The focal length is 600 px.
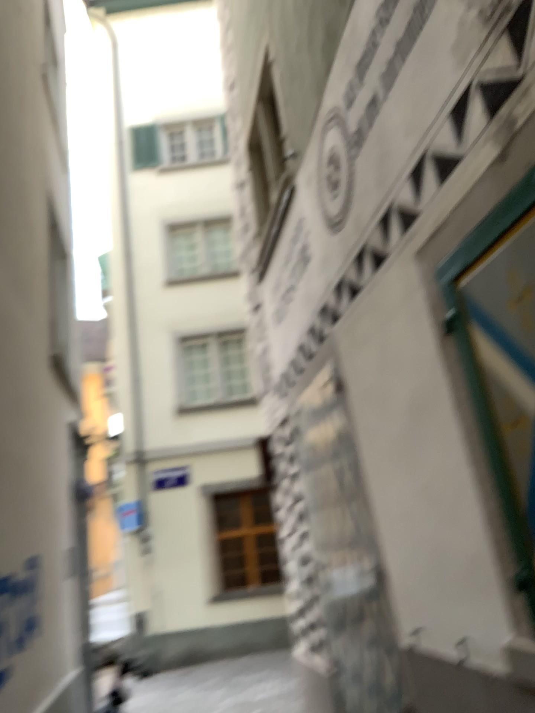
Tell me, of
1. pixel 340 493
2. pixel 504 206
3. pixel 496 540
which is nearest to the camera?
pixel 504 206

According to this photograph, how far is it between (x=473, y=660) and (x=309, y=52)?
144 inches

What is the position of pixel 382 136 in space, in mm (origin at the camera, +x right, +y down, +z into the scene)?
(550, -1061, 2939)

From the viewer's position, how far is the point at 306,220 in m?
4.32

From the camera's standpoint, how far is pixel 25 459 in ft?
14.1

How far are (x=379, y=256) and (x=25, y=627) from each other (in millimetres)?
3140

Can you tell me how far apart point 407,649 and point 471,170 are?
245cm

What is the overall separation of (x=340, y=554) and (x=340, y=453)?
29.0 inches

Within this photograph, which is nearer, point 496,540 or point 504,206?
point 504,206

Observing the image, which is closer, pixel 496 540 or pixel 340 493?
pixel 496 540

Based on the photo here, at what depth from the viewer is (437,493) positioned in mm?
2742

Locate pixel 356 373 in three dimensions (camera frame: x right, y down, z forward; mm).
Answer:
(527, 112, 3613)

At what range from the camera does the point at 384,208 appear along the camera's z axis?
9.81 feet

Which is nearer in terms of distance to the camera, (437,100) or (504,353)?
(504,353)

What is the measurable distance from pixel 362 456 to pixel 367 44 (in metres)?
2.24

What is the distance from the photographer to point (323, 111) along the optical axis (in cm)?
373

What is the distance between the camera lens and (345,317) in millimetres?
3758

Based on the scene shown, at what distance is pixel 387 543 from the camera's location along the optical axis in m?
3.35

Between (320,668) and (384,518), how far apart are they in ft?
6.73

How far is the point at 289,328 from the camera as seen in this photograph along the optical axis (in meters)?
4.87

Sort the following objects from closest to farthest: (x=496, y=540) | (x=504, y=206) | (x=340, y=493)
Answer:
(x=504, y=206), (x=496, y=540), (x=340, y=493)

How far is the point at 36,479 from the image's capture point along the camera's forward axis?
14.8 feet

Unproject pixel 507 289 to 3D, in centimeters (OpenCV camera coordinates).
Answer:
(83, -23, 210)
